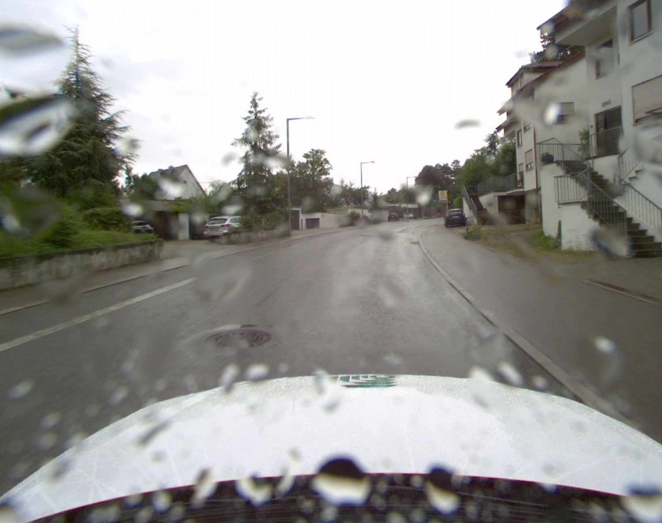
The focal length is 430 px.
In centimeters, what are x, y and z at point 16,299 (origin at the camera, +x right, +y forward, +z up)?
(-587, 852, -65)

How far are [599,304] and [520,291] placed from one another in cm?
152

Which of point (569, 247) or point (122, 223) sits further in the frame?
point (122, 223)

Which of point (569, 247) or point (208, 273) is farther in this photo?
point (569, 247)

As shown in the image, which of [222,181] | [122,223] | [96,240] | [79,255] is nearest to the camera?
[79,255]

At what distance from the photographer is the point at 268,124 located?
104 feet

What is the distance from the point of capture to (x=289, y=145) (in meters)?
29.8

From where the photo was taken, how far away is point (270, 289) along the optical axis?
9.33 meters

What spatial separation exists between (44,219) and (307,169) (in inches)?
2230

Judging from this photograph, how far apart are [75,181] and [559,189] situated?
21945mm

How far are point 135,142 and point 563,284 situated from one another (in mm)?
21800

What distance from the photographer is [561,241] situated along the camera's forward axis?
1414cm

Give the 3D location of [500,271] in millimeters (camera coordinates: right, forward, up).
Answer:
(4119, 10331, -218)

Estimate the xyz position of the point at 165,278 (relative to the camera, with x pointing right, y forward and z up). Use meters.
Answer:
(-4.07, 10.97, -0.36)

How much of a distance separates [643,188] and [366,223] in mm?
44351

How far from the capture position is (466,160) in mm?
42576

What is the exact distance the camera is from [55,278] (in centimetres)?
1032

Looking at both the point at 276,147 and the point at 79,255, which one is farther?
the point at 276,147

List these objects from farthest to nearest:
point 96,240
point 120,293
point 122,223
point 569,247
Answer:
point 122,223
point 569,247
point 96,240
point 120,293

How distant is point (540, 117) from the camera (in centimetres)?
2628

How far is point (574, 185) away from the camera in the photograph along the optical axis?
1534 centimetres

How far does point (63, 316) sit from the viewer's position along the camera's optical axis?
7196 millimetres

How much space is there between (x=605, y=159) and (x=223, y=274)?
46.1ft
